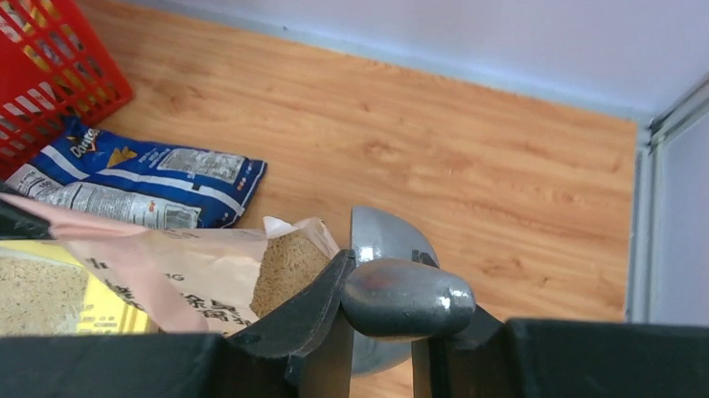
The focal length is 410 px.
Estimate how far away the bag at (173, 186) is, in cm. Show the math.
Actual size ≈ 25.5 cm
Edge pixels: (36, 155), (247, 204)
Apparent size = sqrt((247 - 36)^2 + (204 - 155)^2) = 217 px
Depth = focal length * actual size / apparent size = 410 * 25.5 / 217 = 48.2 cm
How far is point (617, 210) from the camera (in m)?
0.563
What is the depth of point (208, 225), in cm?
49.6
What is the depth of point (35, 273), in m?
0.513
